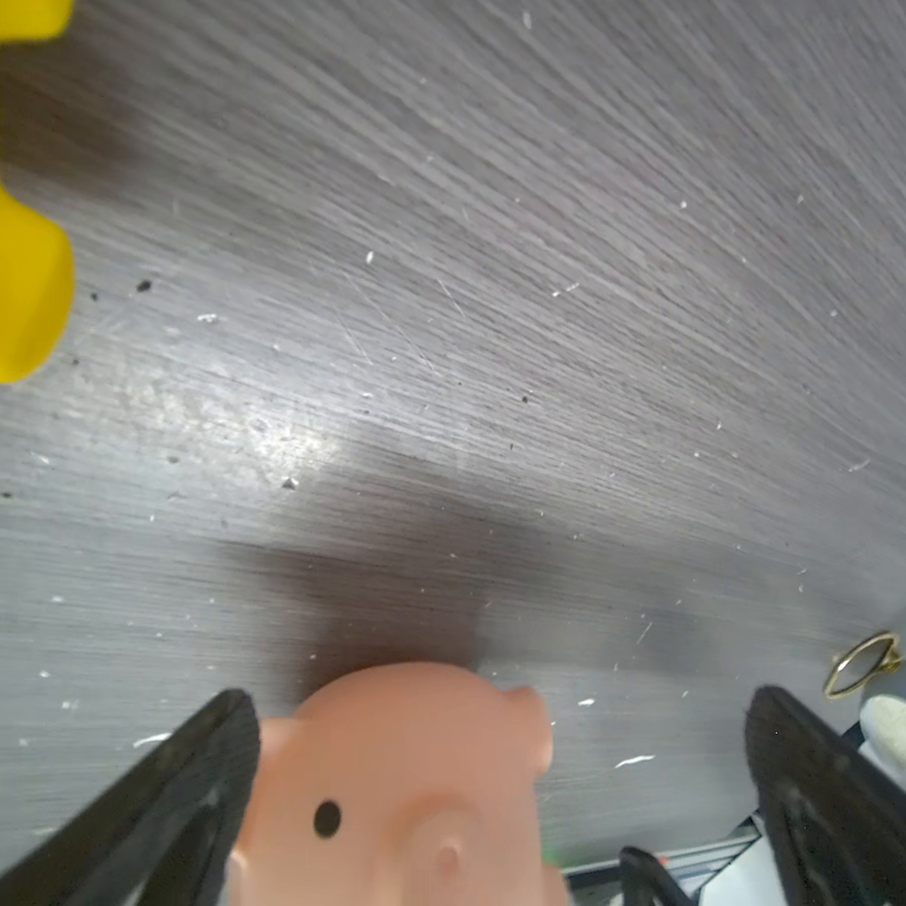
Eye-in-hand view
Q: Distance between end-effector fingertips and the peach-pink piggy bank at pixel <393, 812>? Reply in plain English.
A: 8.3 cm, roughly.
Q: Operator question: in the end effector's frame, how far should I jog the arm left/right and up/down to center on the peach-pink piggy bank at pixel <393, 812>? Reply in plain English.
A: Shift 2.9 cm to the left and 7.4 cm down.
